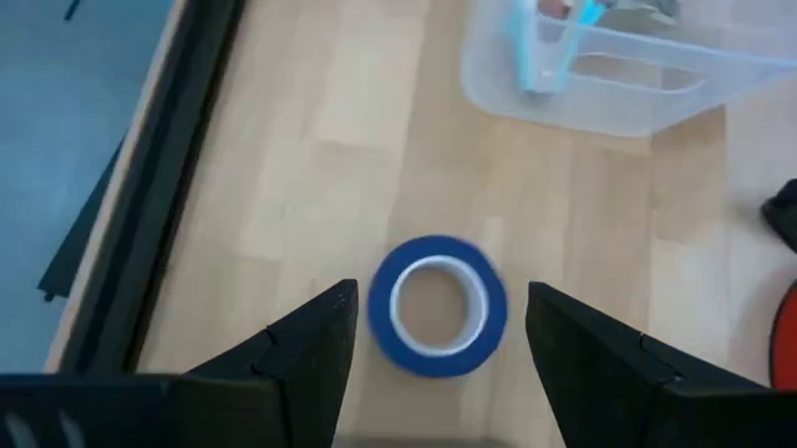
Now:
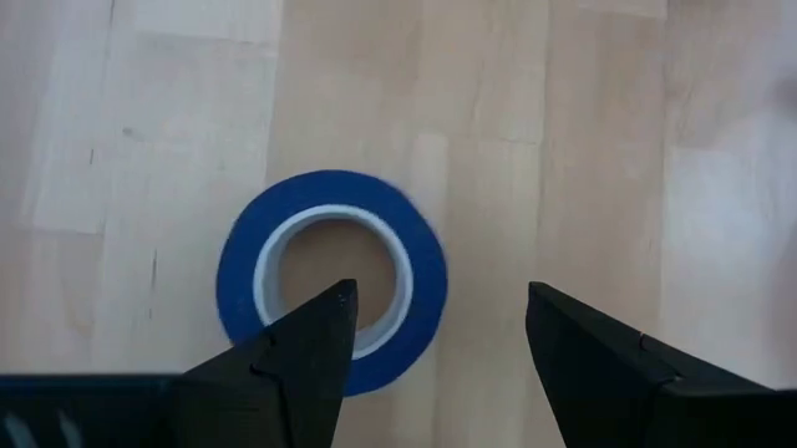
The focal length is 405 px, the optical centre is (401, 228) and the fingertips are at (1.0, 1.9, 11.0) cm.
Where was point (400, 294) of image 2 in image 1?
[476, 316]
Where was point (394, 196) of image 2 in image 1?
[474, 252]
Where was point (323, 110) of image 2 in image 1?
[427, 197]
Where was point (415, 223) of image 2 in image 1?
[486, 270]
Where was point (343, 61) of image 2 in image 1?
[442, 167]
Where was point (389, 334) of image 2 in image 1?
[470, 340]
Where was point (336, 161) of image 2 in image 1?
[437, 230]
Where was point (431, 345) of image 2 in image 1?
[495, 352]
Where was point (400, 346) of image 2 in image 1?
[477, 349]
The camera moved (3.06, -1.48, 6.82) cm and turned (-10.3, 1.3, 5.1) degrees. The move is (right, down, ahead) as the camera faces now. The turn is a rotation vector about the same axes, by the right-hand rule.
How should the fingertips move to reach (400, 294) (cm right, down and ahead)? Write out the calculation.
In image 1: (476, 316)
Lens distortion: small
Without the rotation = (476, 316) rotated by (10.3, -1.3, -5.1) degrees = (469, 235)
Disparity in x = 469 - 400 = 69 px
Pixels from centre = 469 - 401 = 68 px
Depth = (focal length * move right - pixels from centre * move ahead) / disparity = (405 * 3.06 - 68 * 6.82) / 69 = (1239.3 - 463.76) / 69 = 775.54 / 69 = 11.2 cm
Right of the camera = (x - centre x) * depth / focal length = (400 - 401) * 11.2 / 405 = 0.0 cm
Down from the camera = (y - centre y) * depth / focal length = (294 - 228) * 11.2 / 405 = 1.8 cm
From the fingertips = (right, down, depth) - fingertips = (0.0, 1.8, 11.2) - (1.0, 1.9, 11.0) = (-1.0, -0.1, 0.2) cm
Between the fingers? yes
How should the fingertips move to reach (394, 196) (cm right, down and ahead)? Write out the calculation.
In image 1: (474, 252)
Lens distortion: small
Without the rotation = (474, 252) rotated by (10.3, -1.3, -5.1) degrees = (464, 173)
Disparity in x = 464 - 394 = 70 px
Pixels from centre = 464 - 401 = 63 px
Depth = (focal length * move right - pixels from centre * move ahead) / disparity = (405 * 3.06 - 63 * 6.82) / 70 = (1239.3 - 429.66) / 70 = 809.64 / 70 = 11.6 cm
Right of the camera = (x - centre x) * depth / focal length = (394 - 401) * 11.6 / 405 = -0.2 cm
Down from the camera = (y - centre y) * depth / focal length = (196 - 228) * 11.6 / 405 = -0.9 cm
From the fingertips = (right, down, depth) - fingertips = (-0.2, -0.9, 11.6) - (1.0, 1.9, 11.0) = (-1.2, -2.8, 0.6) cm
Between the fingers? no
